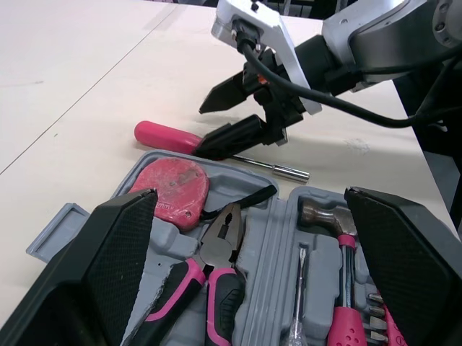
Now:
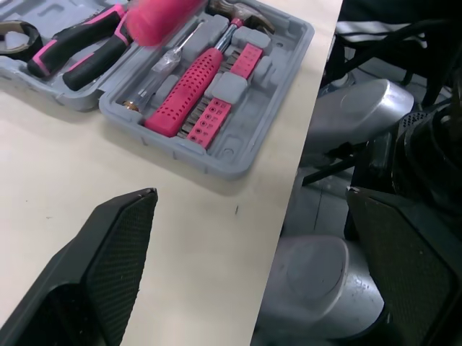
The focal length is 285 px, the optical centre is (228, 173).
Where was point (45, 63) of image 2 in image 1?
out of view
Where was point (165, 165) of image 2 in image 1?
out of view
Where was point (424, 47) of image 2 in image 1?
[444, 134]
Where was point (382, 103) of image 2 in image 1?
out of view
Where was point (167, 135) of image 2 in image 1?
out of view
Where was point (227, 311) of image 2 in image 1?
out of view
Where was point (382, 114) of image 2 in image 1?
out of view
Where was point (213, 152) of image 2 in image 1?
out of view
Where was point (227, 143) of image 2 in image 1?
out of view
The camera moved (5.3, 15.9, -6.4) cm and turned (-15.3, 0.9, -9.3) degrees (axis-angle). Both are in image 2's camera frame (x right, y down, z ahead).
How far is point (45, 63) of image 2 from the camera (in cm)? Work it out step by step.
Same point in image 1: out of view, so can't triangulate
Depth ≈ 21.1 cm
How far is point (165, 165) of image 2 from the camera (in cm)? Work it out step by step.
Same point in image 1: out of view, so can't triangulate
Depth ≈ 19.9 cm
